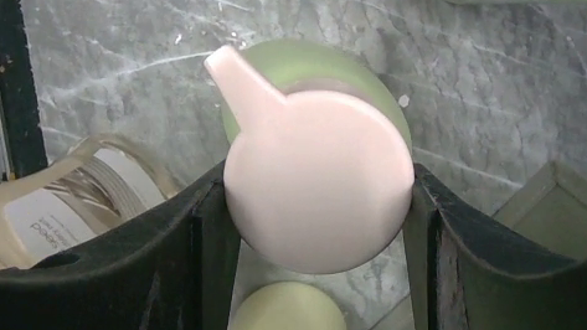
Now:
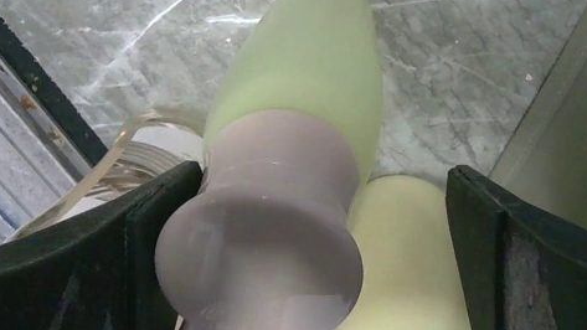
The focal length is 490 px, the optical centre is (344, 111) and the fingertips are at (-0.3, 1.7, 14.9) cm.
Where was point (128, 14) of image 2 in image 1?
[140, 46]
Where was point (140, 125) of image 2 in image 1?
[101, 146]
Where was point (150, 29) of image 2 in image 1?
[153, 67]
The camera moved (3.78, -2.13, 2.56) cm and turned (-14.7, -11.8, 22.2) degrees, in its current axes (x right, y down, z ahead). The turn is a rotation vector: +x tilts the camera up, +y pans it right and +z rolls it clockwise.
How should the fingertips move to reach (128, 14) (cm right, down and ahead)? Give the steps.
Same point in image 1: (140, 46)
Lens distortion: small
Corrected for the turn = (140, 46) rotated by (14.7, 11.8, -22.2) degrees = (209, -13)
Shift in x = 209 - 128 = 81 px
Pixels from centre = 209 - 344 = -135 px
Depth = (focal length × move right - pixels from centre × move ahead) / shift = (490 × 3.78 - (-135) × 2.56) / 81 = (1852.2 - (-345.6)) / 81 = 2197.8 / 81 = 27.1 cm
Right of the camera ≈ -12.1 cm
Down from the camera ≈ -5.5 cm
From the fingertips = (right, down, depth) - fingertips = (-12.1, -5.5, 27.1) - (-0.3, 1.7, 14.9) = (-11.8, -7.2, 12.2) cm
Is that point where the fingertips would close? no
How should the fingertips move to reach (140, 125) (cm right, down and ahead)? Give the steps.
Same point in image 1: (101, 146)
Lens distortion: small
Corrected for the turn = (101, 146) rotated by (14.7, 11.8, -22.2) degrees = (221, 89)
Shift in x = 221 - 140 = 81 px
Pixels from centre = 221 - 344 = -123 px
Depth = (focal length × move right - pixels from centre × move ahead) / shift = (490 × 3.78 - (-123) × 2.56) / 81 = (1852.2 - (-314.88)) / 81 = 2167.08 / 81 = 26.8 cm
Right of the camera = (x - centre x) × depth / focal length = (140 - 344) × 26.8 / 490 = -11.2 cm
Down from the camera = (y - centre y) × depth / focal length = (125 - 111) × 26.8 / 490 = 0.8 cm
From the fingertips = (right, down, depth) - fingertips = (-11.2, 0.8, 26.8) - (-0.3, 1.7, 14.9) = (-10.9, -0.9, 11.9) cm
Is that point where the fingertips would close? no
